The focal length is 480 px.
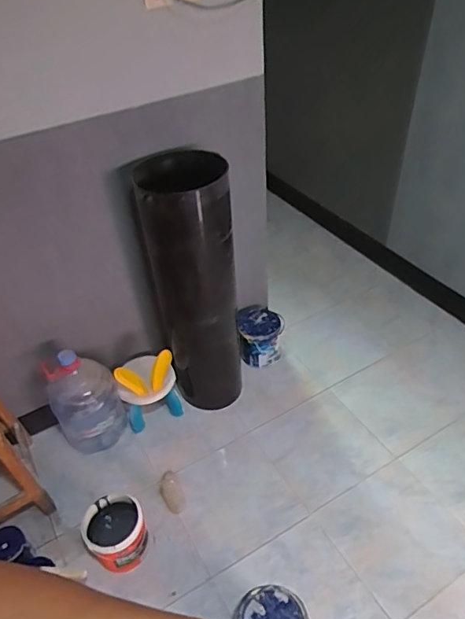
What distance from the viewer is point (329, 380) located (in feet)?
6.760

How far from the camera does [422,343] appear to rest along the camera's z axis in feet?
6.926

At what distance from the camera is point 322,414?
6.280ft

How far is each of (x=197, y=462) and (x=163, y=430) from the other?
214 millimetres

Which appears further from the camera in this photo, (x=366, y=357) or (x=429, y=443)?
(x=366, y=357)

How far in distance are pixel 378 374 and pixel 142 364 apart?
3.261 ft

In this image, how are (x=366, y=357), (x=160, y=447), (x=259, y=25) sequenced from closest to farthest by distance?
(x=259, y=25)
(x=160, y=447)
(x=366, y=357)

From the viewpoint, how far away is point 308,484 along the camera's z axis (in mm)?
1743

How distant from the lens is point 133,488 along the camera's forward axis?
68.28 inches

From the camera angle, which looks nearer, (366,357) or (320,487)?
(320,487)

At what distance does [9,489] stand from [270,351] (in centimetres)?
117.4

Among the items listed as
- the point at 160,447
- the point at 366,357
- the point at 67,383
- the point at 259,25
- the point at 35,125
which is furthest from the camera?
the point at 366,357

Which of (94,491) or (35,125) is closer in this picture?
(35,125)

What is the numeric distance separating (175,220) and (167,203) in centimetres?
8.9

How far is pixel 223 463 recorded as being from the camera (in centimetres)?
180.2

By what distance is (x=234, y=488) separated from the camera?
5.613 ft

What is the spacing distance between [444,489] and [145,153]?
151.7 cm

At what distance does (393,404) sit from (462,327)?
512 mm

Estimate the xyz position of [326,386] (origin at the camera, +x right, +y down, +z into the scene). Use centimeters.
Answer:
(39.7, 32.8, 204.0)

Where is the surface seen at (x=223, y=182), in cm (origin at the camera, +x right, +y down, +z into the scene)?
(-2.4, -35.1, 133.4)

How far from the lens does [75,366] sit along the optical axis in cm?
163.9

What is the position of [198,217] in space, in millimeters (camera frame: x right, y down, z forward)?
(-99, -268, 1408)

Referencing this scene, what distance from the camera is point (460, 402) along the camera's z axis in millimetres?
1910
